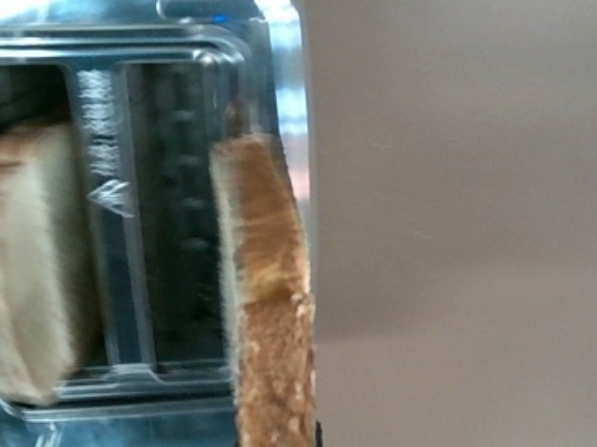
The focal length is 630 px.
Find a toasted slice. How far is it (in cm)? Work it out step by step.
Pixel: (21, 285)
Opposite edges: (3, 136), (37, 403)
Size in the image = sqrt((37 - 3)^2 + (403 - 136)^2) = 269 px
Physical size: about 10.3 cm
Depth = focal length * physical size / size in the image = 630 * 10.3 / 269 = 24.1 cm
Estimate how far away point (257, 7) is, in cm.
22.7
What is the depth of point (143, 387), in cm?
28.0
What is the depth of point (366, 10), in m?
0.407
